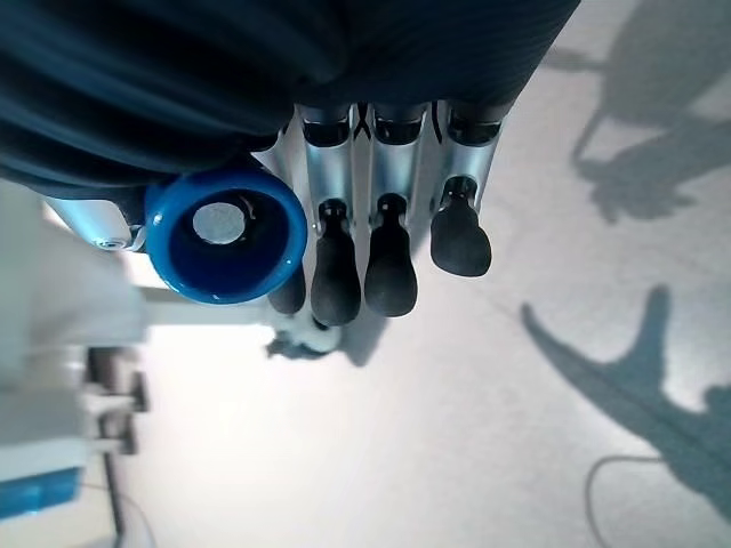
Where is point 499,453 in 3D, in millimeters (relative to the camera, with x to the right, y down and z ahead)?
(192, 207, 460)

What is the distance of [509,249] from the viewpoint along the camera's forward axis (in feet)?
1.51

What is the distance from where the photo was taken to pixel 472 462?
1.579ft

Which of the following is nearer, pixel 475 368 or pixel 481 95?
pixel 481 95

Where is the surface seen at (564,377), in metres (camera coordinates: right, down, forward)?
(0.251, 0.100, 0.419)

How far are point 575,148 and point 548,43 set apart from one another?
0.42 meters

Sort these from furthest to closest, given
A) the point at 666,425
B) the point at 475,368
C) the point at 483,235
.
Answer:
the point at 475,368, the point at 666,425, the point at 483,235

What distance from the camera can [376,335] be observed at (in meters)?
0.58

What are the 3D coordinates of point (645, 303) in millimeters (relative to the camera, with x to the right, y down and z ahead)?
(310, 12, 376)

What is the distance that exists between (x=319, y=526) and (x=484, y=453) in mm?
370

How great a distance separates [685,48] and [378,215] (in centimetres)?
45.2

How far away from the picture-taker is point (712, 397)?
0.34 meters

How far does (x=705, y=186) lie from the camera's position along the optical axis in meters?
0.35

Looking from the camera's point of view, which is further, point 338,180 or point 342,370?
point 342,370

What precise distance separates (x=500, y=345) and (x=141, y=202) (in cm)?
46.9

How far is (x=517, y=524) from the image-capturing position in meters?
0.44

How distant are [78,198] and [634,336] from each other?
0.48m

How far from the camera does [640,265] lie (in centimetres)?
37.9

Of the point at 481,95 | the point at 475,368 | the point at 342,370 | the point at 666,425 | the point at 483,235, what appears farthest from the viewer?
the point at 342,370

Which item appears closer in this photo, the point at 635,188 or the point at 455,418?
the point at 635,188

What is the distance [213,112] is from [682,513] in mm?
521

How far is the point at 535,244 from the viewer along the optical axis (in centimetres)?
44.2

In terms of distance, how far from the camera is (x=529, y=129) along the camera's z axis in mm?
447
